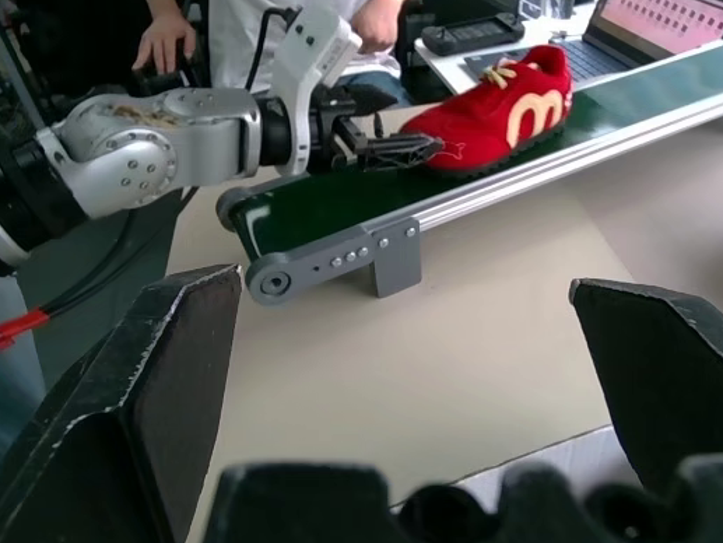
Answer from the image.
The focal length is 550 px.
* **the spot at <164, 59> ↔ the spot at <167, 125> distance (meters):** 0.720
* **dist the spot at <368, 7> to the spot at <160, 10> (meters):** 0.360
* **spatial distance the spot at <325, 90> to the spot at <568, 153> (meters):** 0.206
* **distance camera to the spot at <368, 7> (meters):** 0.948
